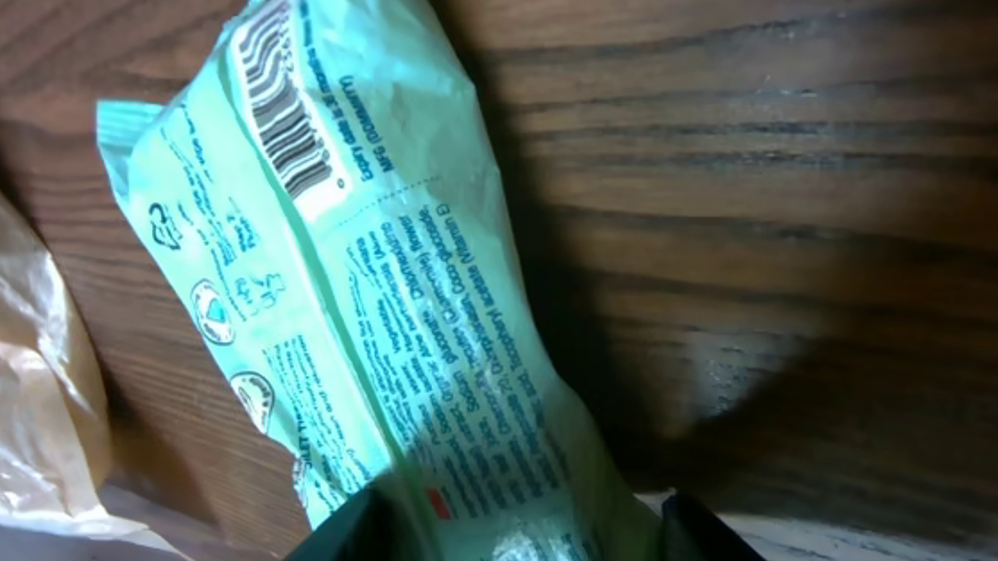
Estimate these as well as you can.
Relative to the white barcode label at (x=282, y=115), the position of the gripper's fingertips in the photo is lower.
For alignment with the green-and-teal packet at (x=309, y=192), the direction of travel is left.
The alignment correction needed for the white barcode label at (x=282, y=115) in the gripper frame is 32 mm left and 63 mm up.
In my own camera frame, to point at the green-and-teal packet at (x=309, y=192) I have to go up.
